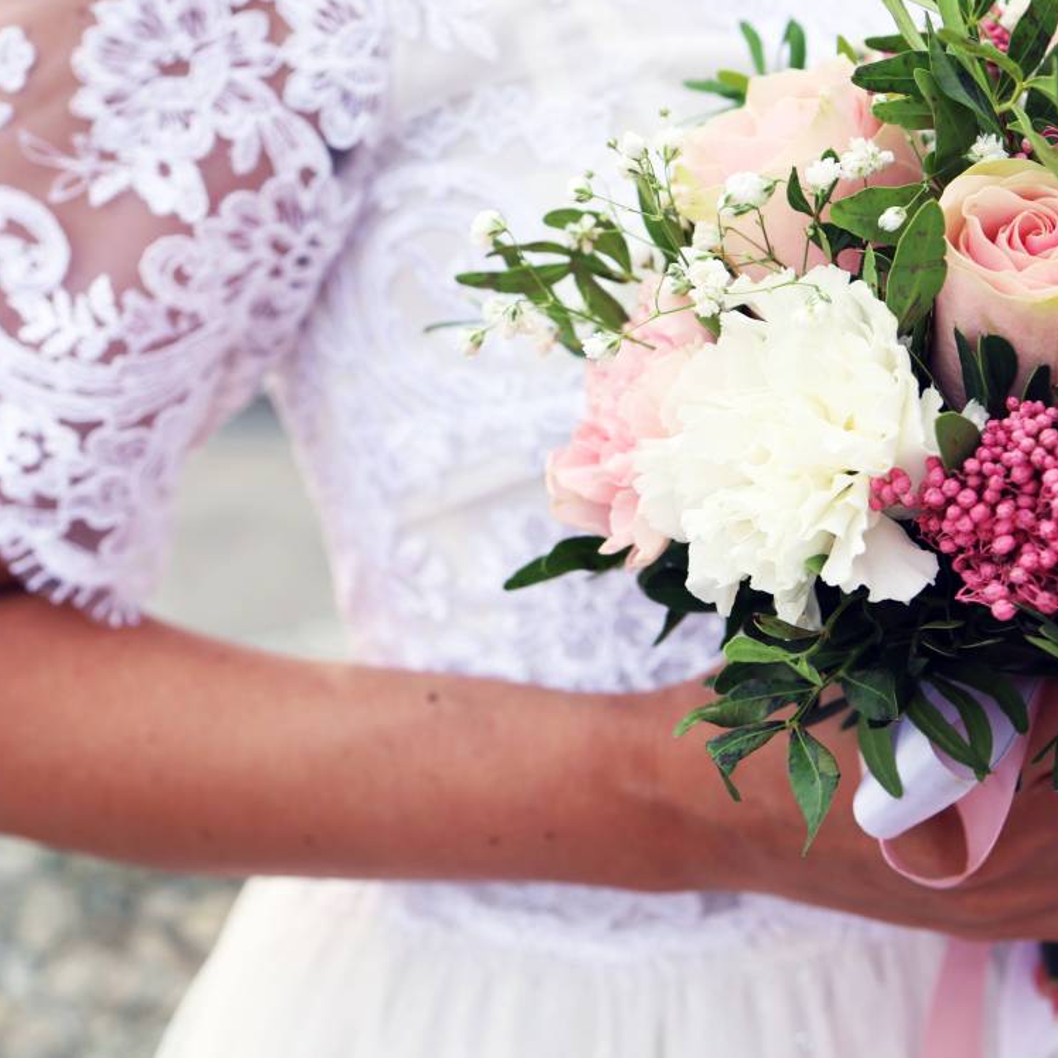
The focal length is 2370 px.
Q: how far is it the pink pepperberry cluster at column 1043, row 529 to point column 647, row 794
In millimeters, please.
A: 239mm
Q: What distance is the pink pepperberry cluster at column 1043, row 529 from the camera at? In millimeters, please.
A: 538mm
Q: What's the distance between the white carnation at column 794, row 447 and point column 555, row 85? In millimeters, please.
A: 258mm
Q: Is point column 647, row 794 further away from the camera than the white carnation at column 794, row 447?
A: yes
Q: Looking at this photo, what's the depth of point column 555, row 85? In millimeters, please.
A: 776mm
